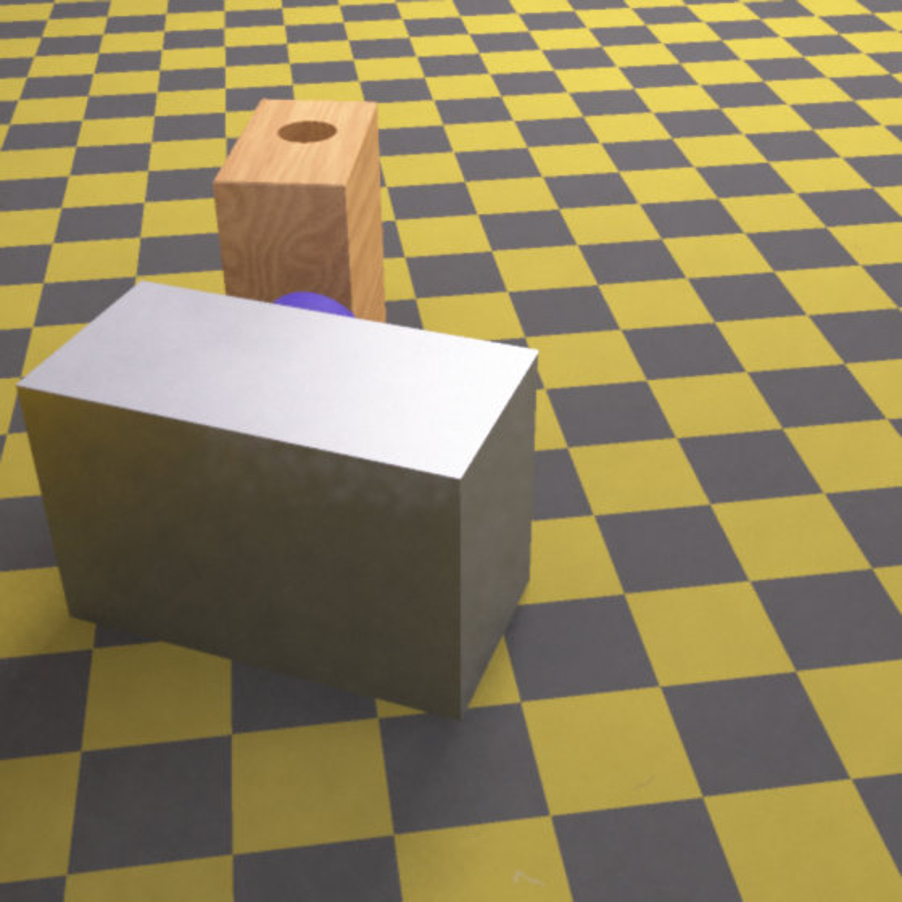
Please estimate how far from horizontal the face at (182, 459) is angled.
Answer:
Approx. 90°
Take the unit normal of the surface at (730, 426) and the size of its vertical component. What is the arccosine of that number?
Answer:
Approx. 0°
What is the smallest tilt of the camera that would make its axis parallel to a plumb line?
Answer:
Approx. 55°
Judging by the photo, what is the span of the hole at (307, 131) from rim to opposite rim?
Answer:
Approx. 17 mm
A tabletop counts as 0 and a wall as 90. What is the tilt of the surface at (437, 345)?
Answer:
Approx. 0°
